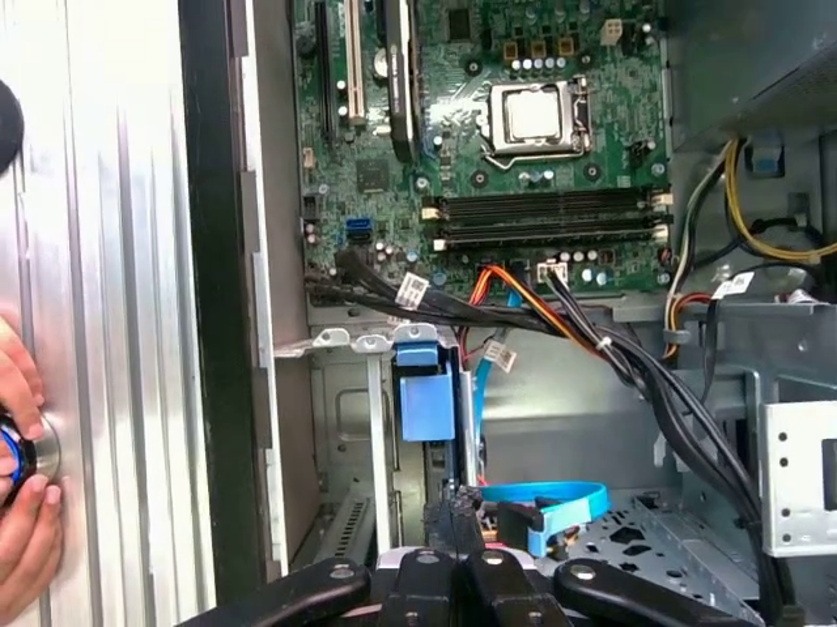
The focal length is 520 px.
- How much jaw opening does the blue bracket at (425, 392) require? Report lengths in millimeters.
- ~22 mm.
- How long is the blue bracket at (425, 392), measured along its longest visible side? Report lengths in millimeters.
- ~40 mm.
- how far apart the blue bracket at (425, 392) and the motherboard at (478, 133)
Report lengths in millimeters.
- ~208 mm.
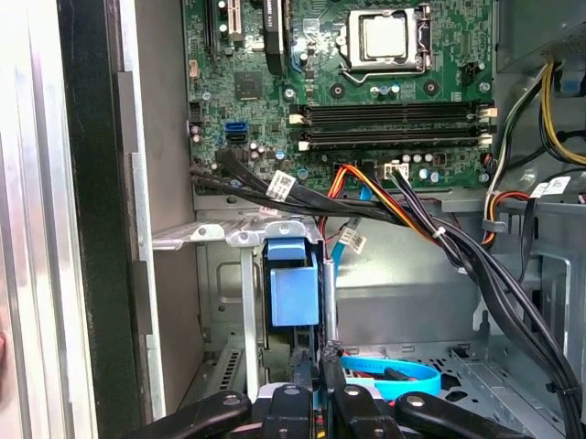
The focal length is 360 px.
- how far apart the motherboard at (306, 86) and the blue bracket at (294, 283)
Report lengths in millimeters.
- ~186 mm.
